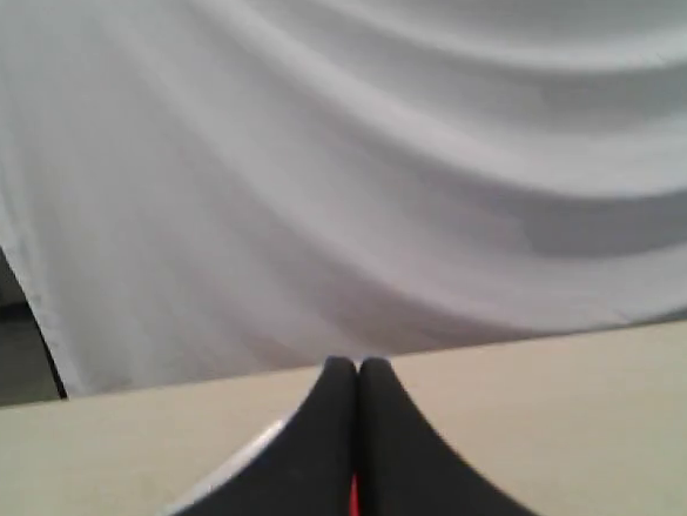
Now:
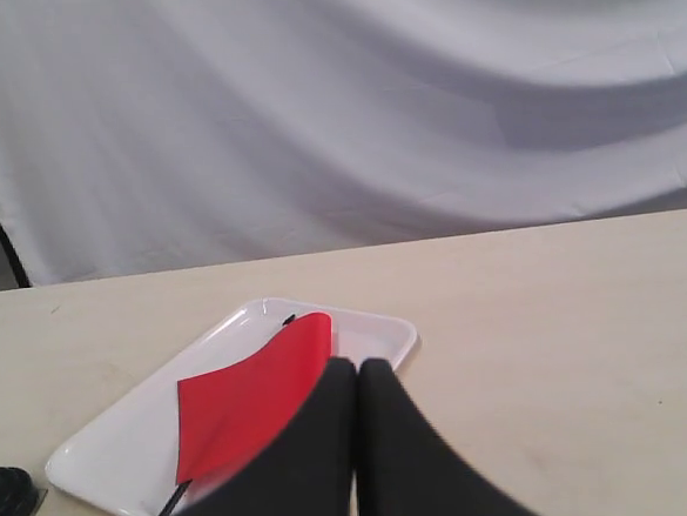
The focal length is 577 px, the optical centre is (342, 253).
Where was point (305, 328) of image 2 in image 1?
hidden
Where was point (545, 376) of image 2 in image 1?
[592, 504]
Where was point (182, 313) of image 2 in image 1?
[212, 427]
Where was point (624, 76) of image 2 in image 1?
[649, 187]
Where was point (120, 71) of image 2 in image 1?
[164, 190]
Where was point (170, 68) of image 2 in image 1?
[211, 187]
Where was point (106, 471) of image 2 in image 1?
out of view
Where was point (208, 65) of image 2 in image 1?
[246, 184]
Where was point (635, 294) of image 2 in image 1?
[682, 411]
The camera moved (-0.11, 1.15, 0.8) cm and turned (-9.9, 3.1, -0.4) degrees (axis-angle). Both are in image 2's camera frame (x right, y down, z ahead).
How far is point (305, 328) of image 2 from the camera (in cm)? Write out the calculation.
Same point in image 1: hidden, so can't triangulate
Depth ≈ 50.8 cm
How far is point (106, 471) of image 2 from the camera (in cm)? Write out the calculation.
Same point in image 1: out of view, so can't triangulate
Depth ≈ 41.3 cm
